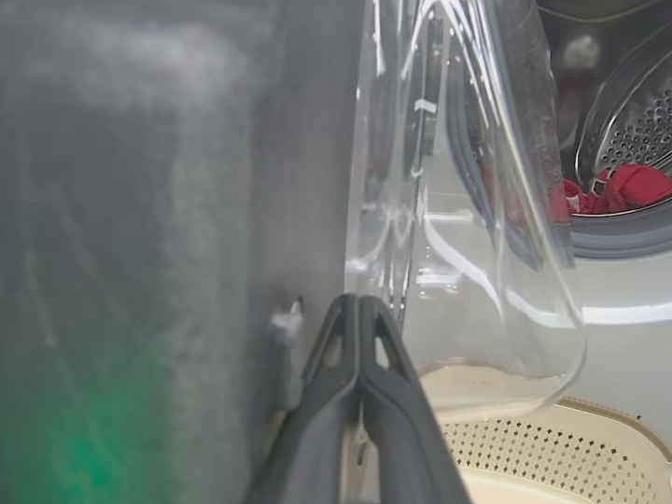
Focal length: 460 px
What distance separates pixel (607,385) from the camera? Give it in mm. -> ~528 mm
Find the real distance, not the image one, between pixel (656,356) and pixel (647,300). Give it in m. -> ~0.073 m
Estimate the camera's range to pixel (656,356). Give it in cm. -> ~48.2 cm
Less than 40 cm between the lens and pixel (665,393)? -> nope
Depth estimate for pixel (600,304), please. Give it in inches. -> ~18.8 in
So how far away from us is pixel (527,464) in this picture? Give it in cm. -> ~52.8 cm
